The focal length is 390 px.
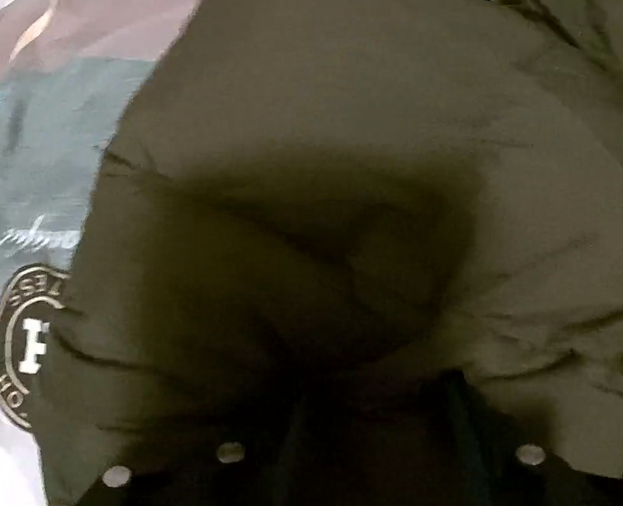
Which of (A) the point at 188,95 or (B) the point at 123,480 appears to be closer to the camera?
(B) the point at 123,480

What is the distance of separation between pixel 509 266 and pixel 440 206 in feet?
0.112

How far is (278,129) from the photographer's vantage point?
13.3 centimetres

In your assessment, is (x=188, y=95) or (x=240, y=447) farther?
(x=188, y=95)

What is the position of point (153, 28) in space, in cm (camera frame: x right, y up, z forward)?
(-11.4, 15.2, 21.7)

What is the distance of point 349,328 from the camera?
12.5 cm

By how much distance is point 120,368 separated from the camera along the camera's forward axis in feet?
0.368

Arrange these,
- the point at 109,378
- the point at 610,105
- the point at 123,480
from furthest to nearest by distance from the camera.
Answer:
the point at 610,105, the point at 109,378, the point at 123,480

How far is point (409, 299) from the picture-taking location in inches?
5.02

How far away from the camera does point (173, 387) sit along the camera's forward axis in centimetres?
11.1

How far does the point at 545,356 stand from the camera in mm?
125

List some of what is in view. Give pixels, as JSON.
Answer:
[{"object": "coat", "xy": [503, 164]}]

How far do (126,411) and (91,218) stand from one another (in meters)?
0.072

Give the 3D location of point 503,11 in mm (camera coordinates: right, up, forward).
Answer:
(105, 149, 178)

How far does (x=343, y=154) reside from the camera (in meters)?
0.133

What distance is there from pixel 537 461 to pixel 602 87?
0.234 m

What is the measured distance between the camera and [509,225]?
0.129 metres

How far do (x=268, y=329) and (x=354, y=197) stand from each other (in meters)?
0.054
